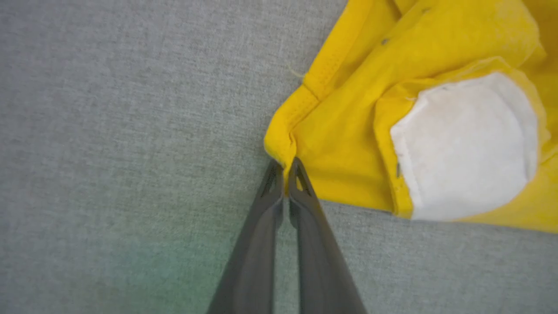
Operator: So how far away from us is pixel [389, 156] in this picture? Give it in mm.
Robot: 92
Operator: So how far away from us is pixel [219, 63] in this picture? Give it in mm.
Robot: 100
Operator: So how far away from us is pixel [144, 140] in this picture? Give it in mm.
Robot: 96
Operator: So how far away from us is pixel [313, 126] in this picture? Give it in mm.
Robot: 98
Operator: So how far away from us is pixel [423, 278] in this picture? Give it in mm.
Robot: 105
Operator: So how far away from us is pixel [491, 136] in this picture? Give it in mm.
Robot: 91
